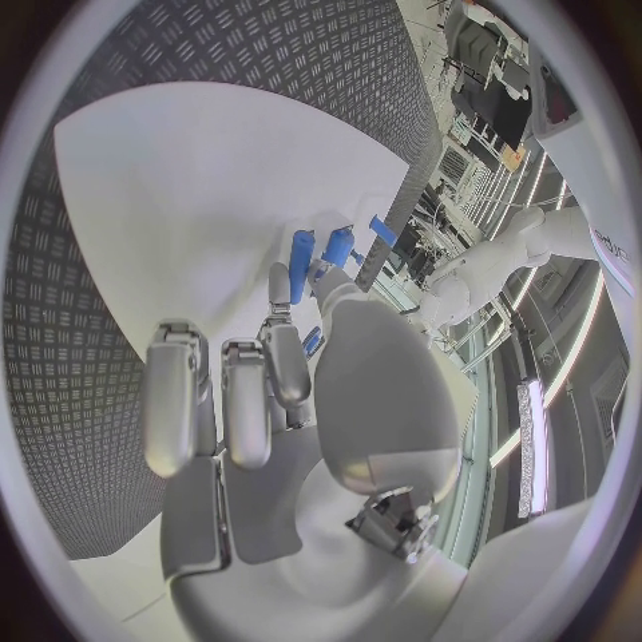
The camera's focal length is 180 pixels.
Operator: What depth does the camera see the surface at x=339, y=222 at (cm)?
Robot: 17.6 centimeters.
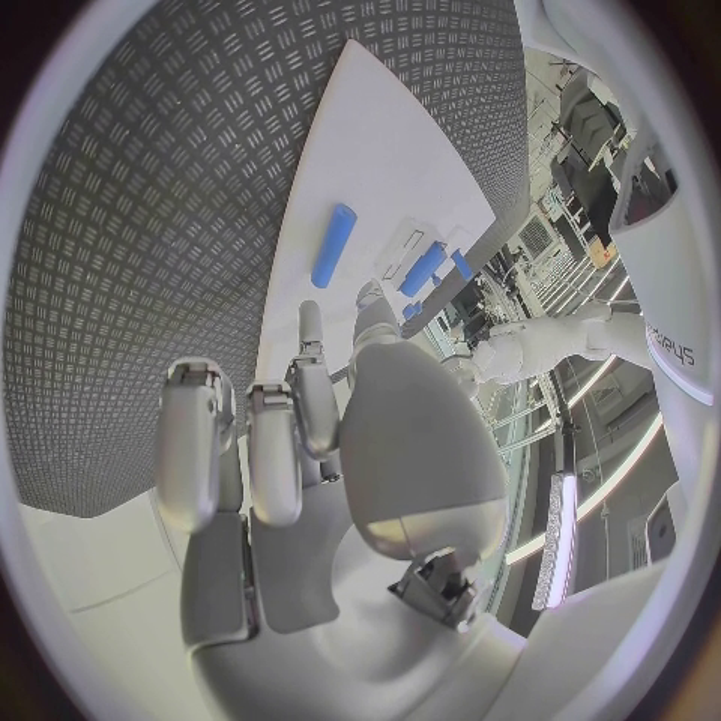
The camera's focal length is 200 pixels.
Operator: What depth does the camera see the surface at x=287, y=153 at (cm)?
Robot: 7.6 centimeters.
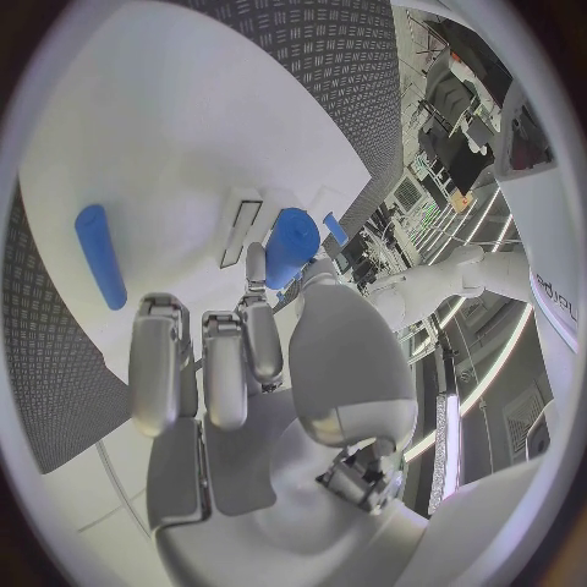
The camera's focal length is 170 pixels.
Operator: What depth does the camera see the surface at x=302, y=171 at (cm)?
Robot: 13.0 centimeters.
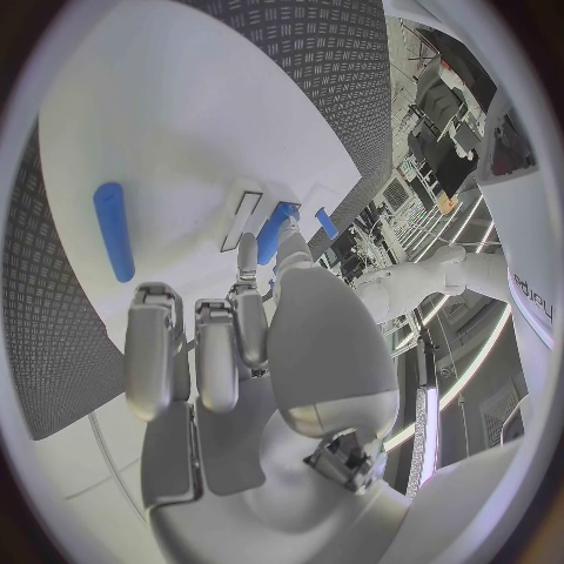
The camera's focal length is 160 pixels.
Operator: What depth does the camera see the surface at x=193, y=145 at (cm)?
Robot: 6.6 centimeters.
